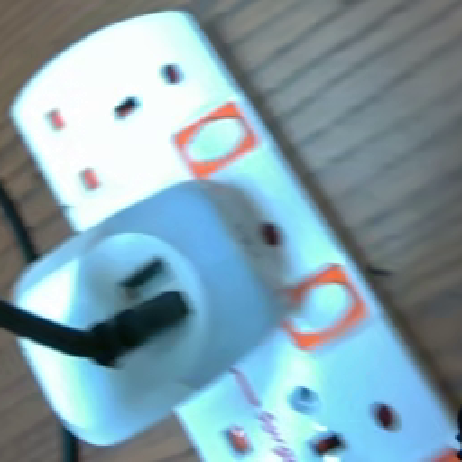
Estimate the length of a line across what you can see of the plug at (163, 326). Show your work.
Real size ≈ 4.5 cm
Endpoints: (104, 221), (198, 388)
Size in the image = √((198 − 104)² + (388 − 221)²) = 192 px
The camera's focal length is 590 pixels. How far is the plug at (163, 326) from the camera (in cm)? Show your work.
Distance from the camera = focal length × real size / size in the image = 590 × 4.5 / 192 = 13.8 cm
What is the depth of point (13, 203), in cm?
22.0
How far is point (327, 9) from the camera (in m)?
0.18
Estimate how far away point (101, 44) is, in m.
0.18
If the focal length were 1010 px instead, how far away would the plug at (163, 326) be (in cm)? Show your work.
Distance from the camera = focal length × real size / size in the image = 1010 × 4.5 / 192 = 23.7 cm
